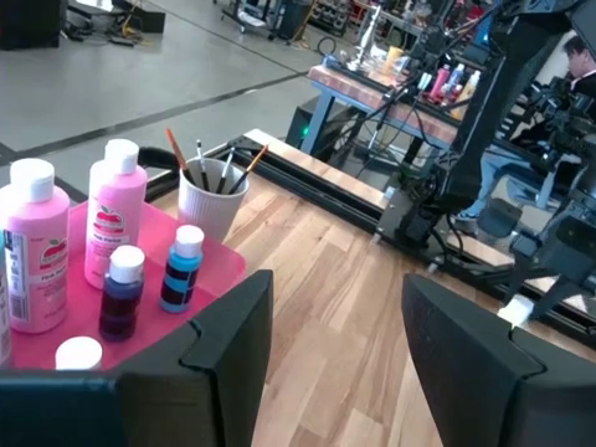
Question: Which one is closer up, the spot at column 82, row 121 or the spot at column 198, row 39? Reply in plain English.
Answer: The spot at column 82, row 121, by the look of it.

